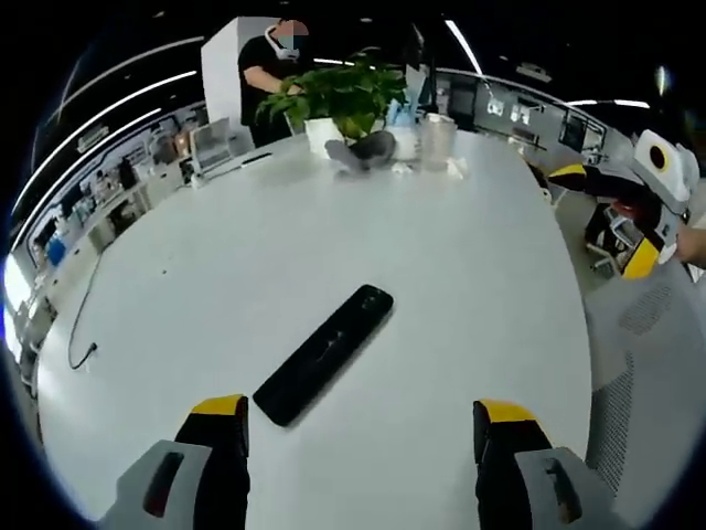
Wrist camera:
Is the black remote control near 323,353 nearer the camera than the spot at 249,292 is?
yes

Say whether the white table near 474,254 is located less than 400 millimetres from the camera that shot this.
yes

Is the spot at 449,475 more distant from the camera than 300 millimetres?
no

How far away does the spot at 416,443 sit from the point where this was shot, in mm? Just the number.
140

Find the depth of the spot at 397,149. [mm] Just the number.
509

